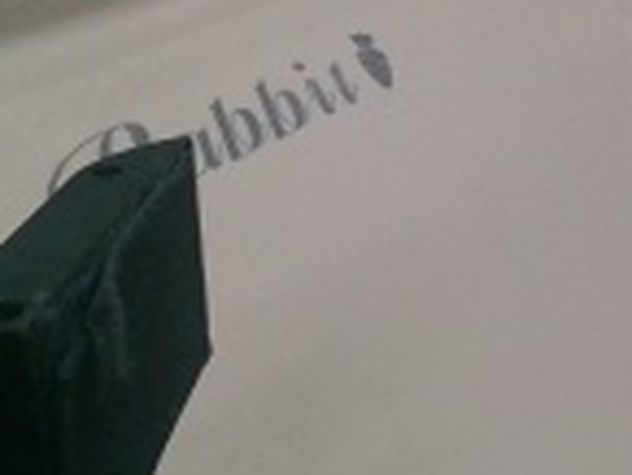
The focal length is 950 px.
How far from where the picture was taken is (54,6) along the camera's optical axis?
0.724 ft

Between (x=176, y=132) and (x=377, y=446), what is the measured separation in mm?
84

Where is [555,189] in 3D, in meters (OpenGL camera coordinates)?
(0.061, 0.012, -0.234)

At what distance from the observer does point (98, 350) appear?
7.7 centimetres

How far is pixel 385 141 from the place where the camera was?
9.01 inches

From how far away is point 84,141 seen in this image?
0.21 m

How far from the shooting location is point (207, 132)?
0.713 ft

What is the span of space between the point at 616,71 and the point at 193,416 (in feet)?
0.55

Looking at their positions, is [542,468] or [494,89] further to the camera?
[494,89]

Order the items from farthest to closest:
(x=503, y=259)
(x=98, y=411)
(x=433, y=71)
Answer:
(x=433, y=71) > (x=503, y=259) > (x=98, y=411)

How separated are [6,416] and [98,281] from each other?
0.040 feet

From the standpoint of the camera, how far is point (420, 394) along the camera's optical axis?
18.7 centimetres

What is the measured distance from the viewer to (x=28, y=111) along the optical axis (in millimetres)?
209

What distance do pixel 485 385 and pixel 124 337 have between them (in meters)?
0.12

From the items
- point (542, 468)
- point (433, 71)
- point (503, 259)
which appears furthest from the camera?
point (433, 71)

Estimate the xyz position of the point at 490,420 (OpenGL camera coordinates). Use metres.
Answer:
(0.035, -0.036, -0.187)

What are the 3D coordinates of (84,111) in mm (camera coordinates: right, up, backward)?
(-49, 28, -213)

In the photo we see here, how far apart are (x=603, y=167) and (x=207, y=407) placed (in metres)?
0.13

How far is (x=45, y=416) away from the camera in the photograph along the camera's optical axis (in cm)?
7.0

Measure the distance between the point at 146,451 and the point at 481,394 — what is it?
0.12 meters

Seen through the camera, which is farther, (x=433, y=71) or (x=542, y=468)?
(x=433, y=71)

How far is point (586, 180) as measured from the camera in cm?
23.9
